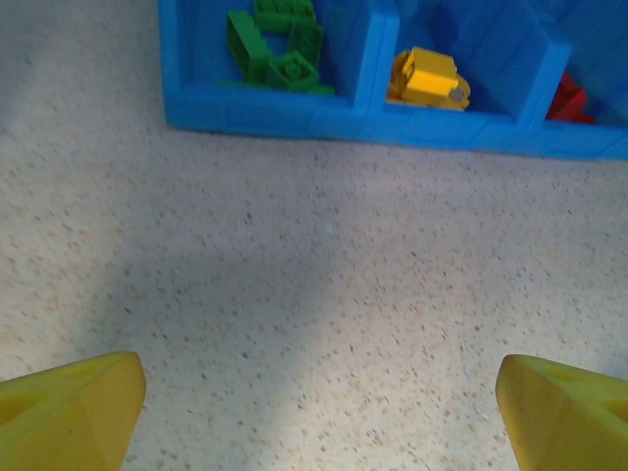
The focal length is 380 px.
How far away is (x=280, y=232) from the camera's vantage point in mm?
296

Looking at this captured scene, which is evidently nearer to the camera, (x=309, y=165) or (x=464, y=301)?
(x=464, y=301)

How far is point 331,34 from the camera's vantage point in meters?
0.354

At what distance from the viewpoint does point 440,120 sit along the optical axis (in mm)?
315

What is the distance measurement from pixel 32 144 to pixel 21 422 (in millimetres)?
295

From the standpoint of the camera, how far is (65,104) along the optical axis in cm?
30.8

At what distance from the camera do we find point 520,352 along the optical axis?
0.292 metres

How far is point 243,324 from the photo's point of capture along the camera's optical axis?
25.7cm

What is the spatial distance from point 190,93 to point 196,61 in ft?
0.372

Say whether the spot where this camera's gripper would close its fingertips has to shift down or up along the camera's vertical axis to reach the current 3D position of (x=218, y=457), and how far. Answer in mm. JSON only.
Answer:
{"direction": "down", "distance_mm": 94}

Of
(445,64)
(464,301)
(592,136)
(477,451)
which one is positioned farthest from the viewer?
(592,136)

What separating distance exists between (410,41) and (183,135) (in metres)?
0.297

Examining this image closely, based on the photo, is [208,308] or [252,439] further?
[208,308]

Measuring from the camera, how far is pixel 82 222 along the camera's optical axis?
26.6 centimetres

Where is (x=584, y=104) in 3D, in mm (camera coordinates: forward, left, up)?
(401, -287, 139)

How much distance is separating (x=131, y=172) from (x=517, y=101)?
0.329 m

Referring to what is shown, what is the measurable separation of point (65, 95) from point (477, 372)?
39.1 centimetres

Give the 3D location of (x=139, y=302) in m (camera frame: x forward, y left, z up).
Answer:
(0.248, 0.114, -0.044)

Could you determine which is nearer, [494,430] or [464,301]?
[494,430]

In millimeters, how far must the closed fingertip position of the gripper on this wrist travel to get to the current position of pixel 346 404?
172

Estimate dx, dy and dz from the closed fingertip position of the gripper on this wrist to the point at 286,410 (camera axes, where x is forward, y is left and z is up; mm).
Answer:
(144, 19, -75)

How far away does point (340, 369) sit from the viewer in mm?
257

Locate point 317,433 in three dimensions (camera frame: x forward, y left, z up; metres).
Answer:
(0.235, -0.002, -0.123)

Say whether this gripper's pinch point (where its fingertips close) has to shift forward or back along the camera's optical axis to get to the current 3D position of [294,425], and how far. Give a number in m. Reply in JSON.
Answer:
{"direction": "forward", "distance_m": 0.141}

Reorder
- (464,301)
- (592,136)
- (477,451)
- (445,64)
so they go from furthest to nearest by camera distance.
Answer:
(592,136)
(445,64)
(464,301)
(477,451)

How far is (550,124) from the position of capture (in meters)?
0.341

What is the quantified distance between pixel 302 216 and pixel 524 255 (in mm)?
202
